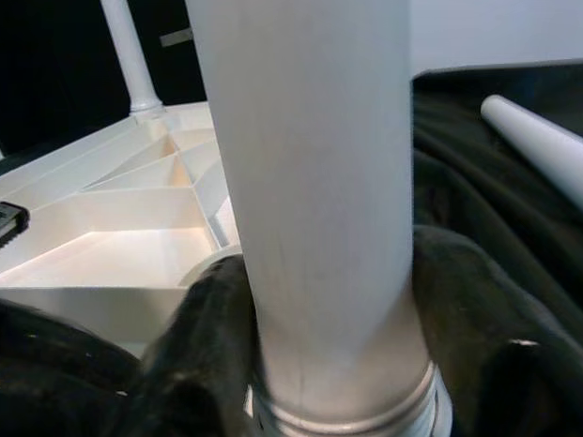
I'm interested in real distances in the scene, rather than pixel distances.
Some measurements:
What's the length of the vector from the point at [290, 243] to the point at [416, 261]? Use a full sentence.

In the real scene, the point at [290, 243] and the point at [416, 261] are separated by 29 millimetres, point to point.

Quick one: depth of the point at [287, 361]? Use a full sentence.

The depth of the point at [287, 361] is 79 millimetres.

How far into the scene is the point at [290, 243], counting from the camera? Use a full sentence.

Judging by eye, the point at [290, 243] is 67 millimetres from the camera.

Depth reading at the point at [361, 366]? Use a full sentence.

The scene depth at the point at [361, 366] is 76 millimetres.

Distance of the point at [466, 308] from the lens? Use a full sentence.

The z-distance from the camera to the point at [466, 308] is 66 millimetres.

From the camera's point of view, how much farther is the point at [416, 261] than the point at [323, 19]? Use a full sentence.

The depth of the point at [416, 261] exceeds that of the point at [323, 19] by 26 millimetres.

